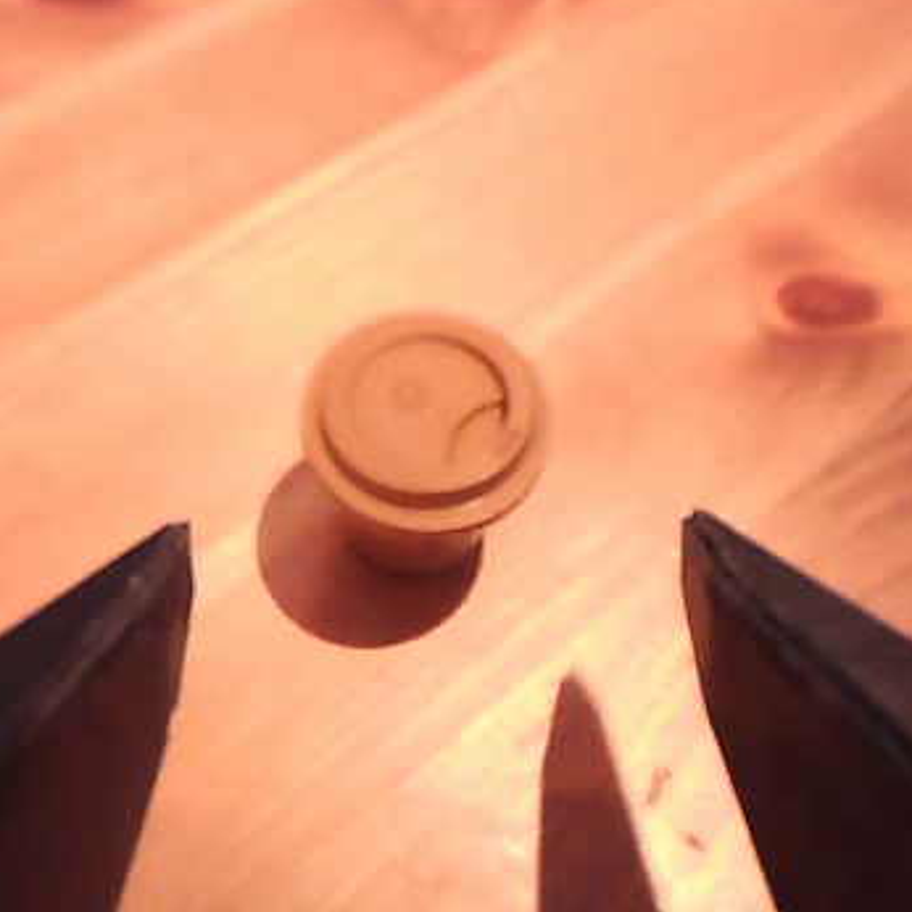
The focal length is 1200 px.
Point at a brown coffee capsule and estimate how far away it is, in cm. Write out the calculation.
Position in the image: (425, 412)
Endpoints: (336, 346), (501, 512)
Apparent size = √((501 − 336)² + (512 − 346)²) = 234 px
Physical size ≈ 2.9 cm
Distance = focal length × physical size ÷ apparent size = 1200 × 2.9 ÷ 234 = 14.9 cm
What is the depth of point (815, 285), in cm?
19.7
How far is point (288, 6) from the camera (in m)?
0.23
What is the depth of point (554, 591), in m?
0.16
